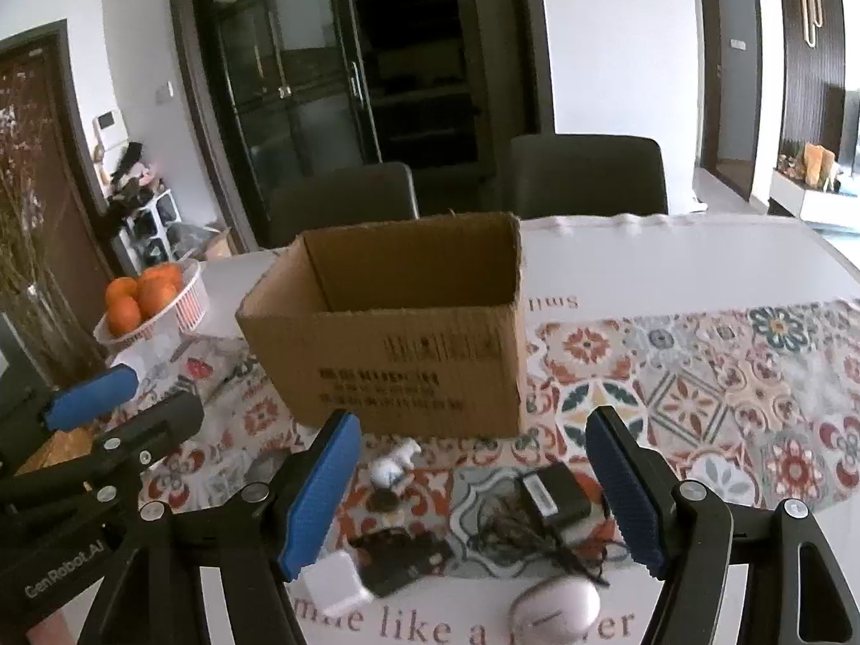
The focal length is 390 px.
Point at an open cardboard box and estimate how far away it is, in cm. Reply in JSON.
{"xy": [397, 345], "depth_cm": 27.2}
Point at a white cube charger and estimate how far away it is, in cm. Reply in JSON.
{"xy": [337, 581], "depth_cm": 21.6}
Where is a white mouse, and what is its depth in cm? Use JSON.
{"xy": [553, 610], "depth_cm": 19.0}
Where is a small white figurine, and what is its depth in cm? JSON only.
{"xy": [394, 468], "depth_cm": 30.5}
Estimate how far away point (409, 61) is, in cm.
139.6
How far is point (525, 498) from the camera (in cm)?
26.5
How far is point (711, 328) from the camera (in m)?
0.411
